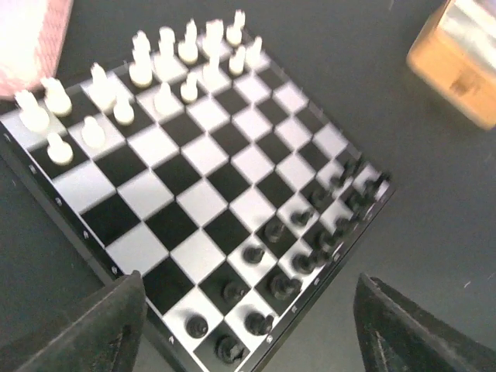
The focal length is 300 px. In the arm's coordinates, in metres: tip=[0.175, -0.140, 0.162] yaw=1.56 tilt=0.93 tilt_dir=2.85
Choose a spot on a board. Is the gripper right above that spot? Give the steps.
Board: at (184, 187)
Where the gripper would land: (182, 312)
Offset right in the picture ≈ -0.008 m
Offset up in the picture ≈ 0.096 m
Picture right, in the arm's axes = (cos(yaw), sin(yaw)) = (cos(1.56), sin(1.56)) = (0.011, 1.000)
Picture up, in the arm's axes = (-sin(yaw), cos(yaw)) = (-1.000, 0.011)
Move = offset right * picture right + offset up * picture up = -0.008 * (0.011, 1.000) + 0.096 * (-1.000, 0.011) = (-0.096, -0.007) m
New position = tip + move = (0.175, -0.140) + (-0.096, -0.007) = (0.079, -0.147) m
Length of the move = sqrt((-0.096)^2 + (-0.007)^2) = 0.096 m
Lined up (within 0.02 m)? 0.096 >= 0.02, so no
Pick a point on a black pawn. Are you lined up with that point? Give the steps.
Black pawn: at (197, 325)
Where the gripper would land: (182, 312)
Offset right in the picture ≈ 0.010 m
Offset up in the picture ≈ -0.009 m
Picture right, in the arm's axes = (cos(yaw), sin(yaw)) = (cos(1.56), sin(1.56)) = (0.011, 1.000)
Picture up, in the arm's axes = (-sin(yaw), cos(yaw)) = (-1.000, 0.011)
Move = offset right * picture right + offset up * picture up = 0.010 * (0.011, 1.000) + (-0.009) * (-1.000, 0.011) = (0.009, 0.010) m
New position = tip + move = (0.175, -0.140) + (0.009, 0.010) = (0.184, -0.130) m
Length of the move = sqrt(0.009^2 + 0.010^2) = 0.013 m
Lined up (within 0.02 m)? 0.013 < 0.02, so yes
